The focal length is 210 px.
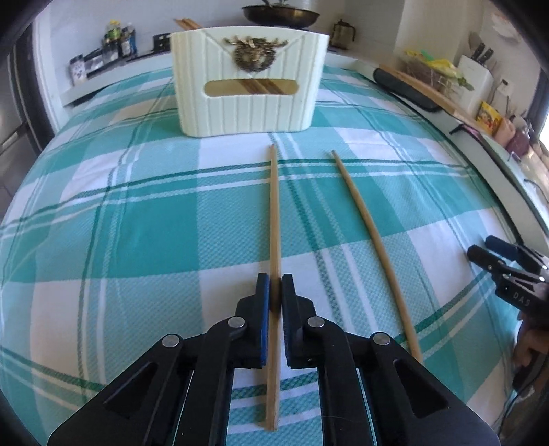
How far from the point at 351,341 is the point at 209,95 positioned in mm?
227

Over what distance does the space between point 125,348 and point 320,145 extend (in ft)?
0.85

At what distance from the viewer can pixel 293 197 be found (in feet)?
0.56

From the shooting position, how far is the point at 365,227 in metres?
0.16

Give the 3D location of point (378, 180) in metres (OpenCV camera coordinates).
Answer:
(0.110, -0.048, 0.198)

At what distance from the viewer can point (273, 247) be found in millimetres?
138

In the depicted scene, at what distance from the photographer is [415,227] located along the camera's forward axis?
166 millimetres

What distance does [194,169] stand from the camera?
0.18m

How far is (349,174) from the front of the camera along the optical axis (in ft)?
0.62

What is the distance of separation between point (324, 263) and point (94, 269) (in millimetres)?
169

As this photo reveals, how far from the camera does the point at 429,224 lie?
0.558ft

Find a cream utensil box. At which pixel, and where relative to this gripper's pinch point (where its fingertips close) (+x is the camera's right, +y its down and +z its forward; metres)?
(248, 80), offset (-0.023, -0.179, 0.041)

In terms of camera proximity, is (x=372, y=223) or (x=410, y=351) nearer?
(x=410, y=351)

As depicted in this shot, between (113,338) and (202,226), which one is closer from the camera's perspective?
(113,338)

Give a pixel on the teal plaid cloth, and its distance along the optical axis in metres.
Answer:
(137, 240), 0.134 metres

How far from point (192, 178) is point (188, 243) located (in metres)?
0.07

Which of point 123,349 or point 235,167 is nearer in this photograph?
point 123,349

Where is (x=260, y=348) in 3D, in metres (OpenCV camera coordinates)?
(-0.004, 0.042, 0.065)

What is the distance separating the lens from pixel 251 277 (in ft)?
0.42
